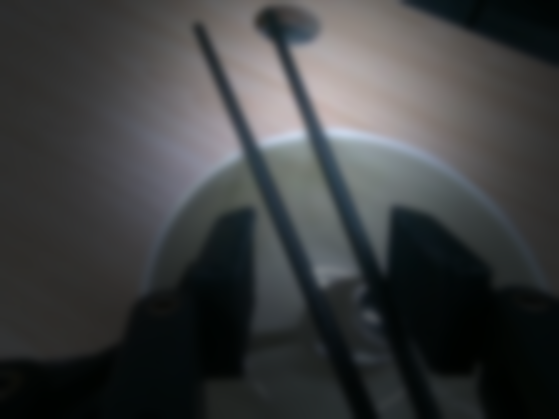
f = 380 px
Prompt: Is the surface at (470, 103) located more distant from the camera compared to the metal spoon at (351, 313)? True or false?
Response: True.

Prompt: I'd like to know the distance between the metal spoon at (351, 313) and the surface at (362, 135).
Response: About 0.064 meters.

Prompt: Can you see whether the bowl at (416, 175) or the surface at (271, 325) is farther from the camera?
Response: The surface at (271, 325).

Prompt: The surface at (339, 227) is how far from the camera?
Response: About 0.161 meters.

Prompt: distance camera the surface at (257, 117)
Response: About 0.234 meters.

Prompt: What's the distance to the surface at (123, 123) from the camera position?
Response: About 0.223 meters.

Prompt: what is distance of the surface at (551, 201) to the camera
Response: About 0.220 meters.

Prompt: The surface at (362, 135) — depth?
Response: About 0.139 meters.

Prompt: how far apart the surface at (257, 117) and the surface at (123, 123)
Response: About 0.079 meters.

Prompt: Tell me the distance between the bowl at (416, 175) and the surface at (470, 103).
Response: About 0.154 meters.

